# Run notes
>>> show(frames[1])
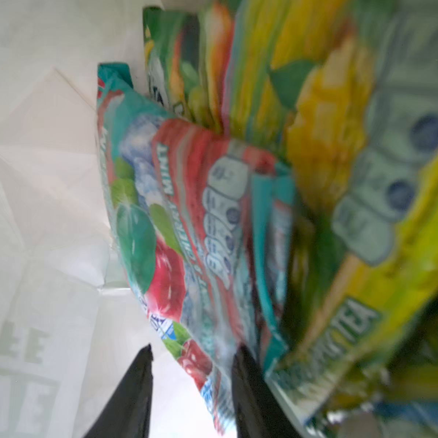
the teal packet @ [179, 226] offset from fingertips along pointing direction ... 2 centimeters
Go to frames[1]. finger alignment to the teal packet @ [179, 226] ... 0 centimeters left and 4 centimeters up
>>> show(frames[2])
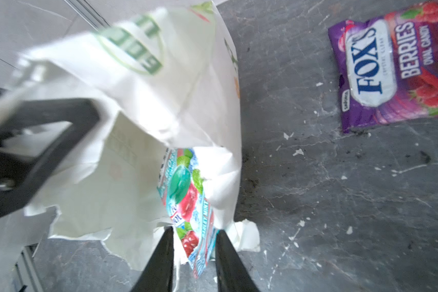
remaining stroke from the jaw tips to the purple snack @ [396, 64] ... 12 centimeters
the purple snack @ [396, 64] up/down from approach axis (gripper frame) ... 7 centimeters up
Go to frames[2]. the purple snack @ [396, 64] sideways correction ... 20 centimeters right
